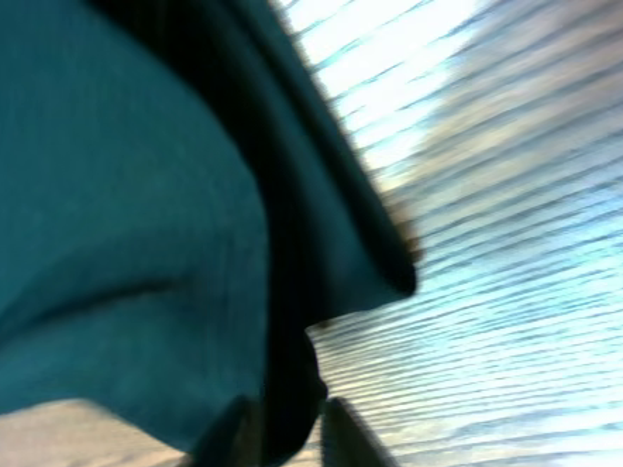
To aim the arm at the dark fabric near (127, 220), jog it six centimetres to the left and one centimetre up.
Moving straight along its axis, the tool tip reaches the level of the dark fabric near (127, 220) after nine centimetres.
